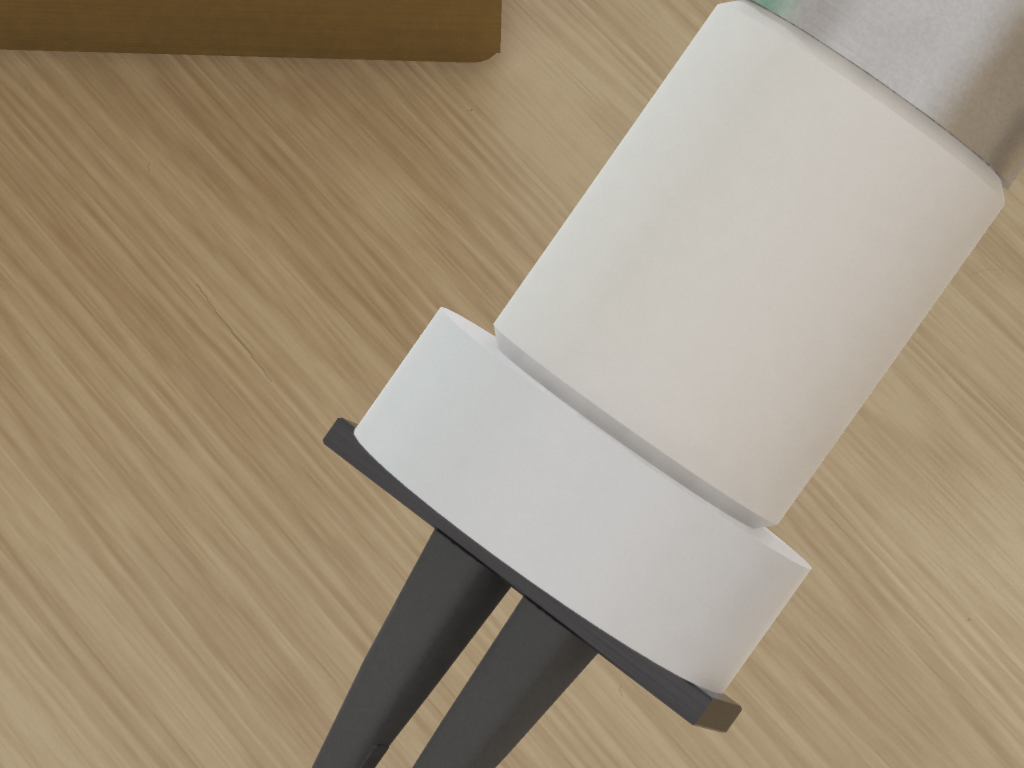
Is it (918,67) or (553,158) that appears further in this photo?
(553,158)

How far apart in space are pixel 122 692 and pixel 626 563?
444mm

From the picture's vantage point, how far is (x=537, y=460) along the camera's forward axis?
1.898ft

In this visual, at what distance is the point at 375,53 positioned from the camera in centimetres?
112.4

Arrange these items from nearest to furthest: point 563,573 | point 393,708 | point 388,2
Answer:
point 563,573, point 393,708, point 388,2

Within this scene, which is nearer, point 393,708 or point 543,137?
point 393,708

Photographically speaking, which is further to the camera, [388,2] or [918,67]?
[388,2]

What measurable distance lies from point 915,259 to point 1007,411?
0.473 metres

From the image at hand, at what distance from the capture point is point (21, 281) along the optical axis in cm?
107.8

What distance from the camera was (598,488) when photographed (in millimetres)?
577

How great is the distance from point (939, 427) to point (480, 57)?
0.663 ft

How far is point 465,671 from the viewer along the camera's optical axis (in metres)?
1.003

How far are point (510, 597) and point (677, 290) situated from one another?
440 mm

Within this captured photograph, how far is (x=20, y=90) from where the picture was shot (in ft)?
3.673

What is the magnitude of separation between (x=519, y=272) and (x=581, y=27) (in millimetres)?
103

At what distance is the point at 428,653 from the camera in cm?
61.5

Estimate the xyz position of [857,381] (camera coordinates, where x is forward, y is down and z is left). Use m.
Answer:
(0.600, 0.000, -0.061)

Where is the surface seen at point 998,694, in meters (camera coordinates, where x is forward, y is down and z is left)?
(1.002, 0.092, -0.144)

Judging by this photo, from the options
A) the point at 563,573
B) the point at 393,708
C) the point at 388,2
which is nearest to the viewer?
the point at 563,573

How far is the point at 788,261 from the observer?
0.584 meters

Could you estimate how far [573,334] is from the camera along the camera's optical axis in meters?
0.592

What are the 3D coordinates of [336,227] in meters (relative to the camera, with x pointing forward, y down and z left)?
(1.091, -0.051, 0.057)

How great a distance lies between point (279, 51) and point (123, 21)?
5.3cm
